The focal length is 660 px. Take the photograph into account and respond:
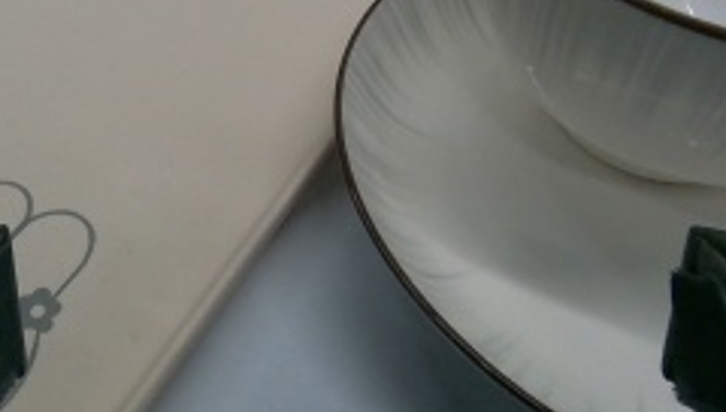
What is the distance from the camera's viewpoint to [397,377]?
0.155m

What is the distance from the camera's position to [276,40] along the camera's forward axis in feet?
0.715

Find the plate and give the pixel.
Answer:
(461, 195)

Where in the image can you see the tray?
[22,28]

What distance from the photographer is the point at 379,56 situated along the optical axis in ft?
0.602

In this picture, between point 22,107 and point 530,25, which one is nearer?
point 530,25

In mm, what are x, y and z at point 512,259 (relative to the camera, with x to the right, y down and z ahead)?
(36, 13, 169)

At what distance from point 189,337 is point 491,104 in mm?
110

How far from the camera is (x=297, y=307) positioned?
0.163m

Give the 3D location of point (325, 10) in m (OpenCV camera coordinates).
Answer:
(-0.014, -0.068, 0.228)

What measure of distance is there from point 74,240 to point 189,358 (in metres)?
0.047

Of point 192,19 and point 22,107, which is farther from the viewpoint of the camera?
point 192,19

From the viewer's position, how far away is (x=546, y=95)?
159mm

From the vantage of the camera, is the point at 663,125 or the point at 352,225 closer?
the point at 663,125

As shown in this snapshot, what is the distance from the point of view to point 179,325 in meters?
0.155

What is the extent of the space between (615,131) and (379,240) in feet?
0.188

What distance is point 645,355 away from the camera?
0.156m

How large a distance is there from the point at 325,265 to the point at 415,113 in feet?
0.169

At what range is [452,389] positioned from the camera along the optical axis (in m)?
0.154

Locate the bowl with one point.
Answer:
(688, 74)
